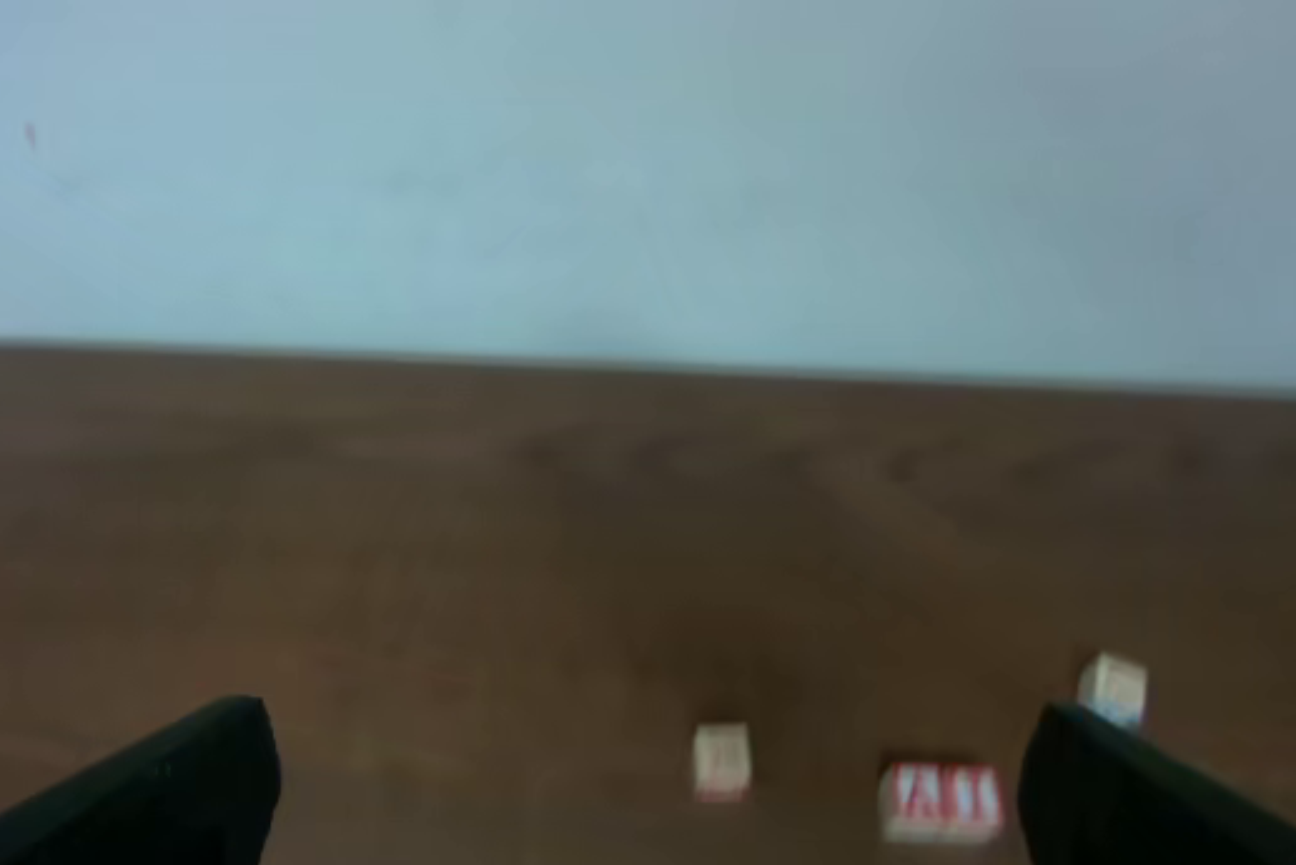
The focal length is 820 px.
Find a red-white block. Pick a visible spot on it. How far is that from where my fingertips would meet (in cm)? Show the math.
Where the fingertips would meet: at (635, 739), depth ~ 9.5 cm
Red-white block: at (941, 798), depth ~ 46.8 cm
Ahead = object depth - fingertip depth = 46.8 - 9.5 = 37.3 cm
Right of the fingertips ~ 17.3 cm
Down from the fingertips ~ 16.7 cm
Distance = sqrt(ahead**2 + right**2 + down**2) = sqrt(37.3**2 + 17.3**2 + 16.7**2) = 44.4 cm
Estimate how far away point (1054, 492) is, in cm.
64.6
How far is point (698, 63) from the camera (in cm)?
56.4
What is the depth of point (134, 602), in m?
0.56
